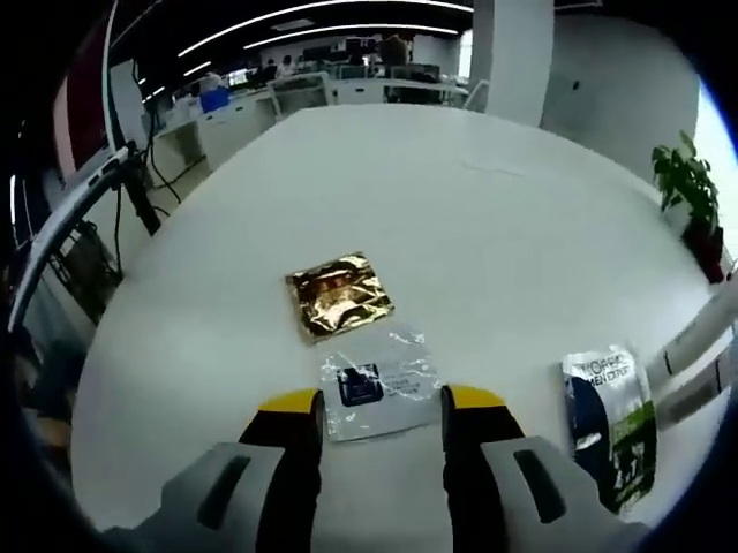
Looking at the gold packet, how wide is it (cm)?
Close to 6.0 centimeters.
